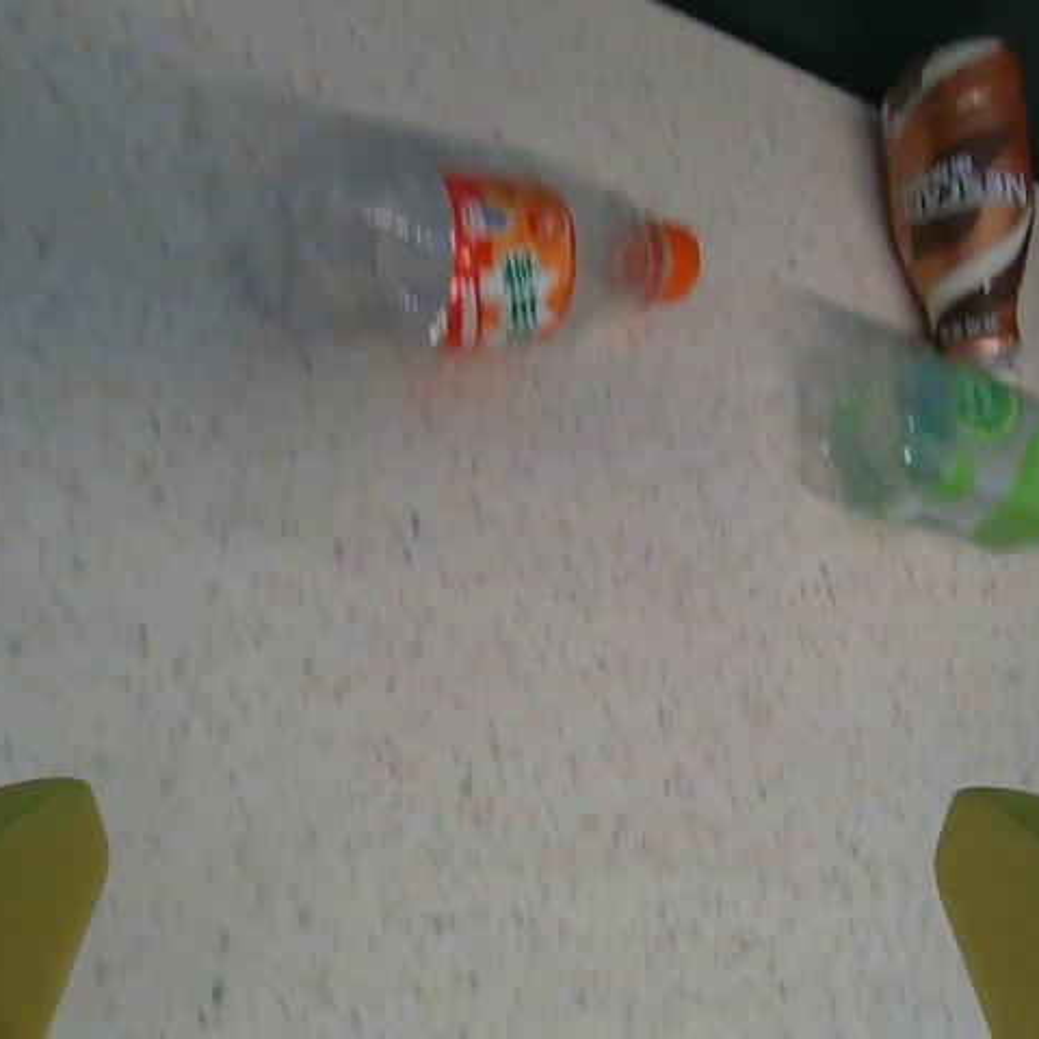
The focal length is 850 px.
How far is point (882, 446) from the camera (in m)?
0.308
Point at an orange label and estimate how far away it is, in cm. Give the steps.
Location: (514, 226)
Endpoints: (509, 180), (509, 343)
Apparent size = 343 - 180 = 163 px
Actual size ~ 4.8 cm
Distance from the camera = focal length * actual size / apparent size = 850 * 4.8 / 163 = 25.0 cm
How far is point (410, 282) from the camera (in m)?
0.240
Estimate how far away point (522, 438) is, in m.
0.296
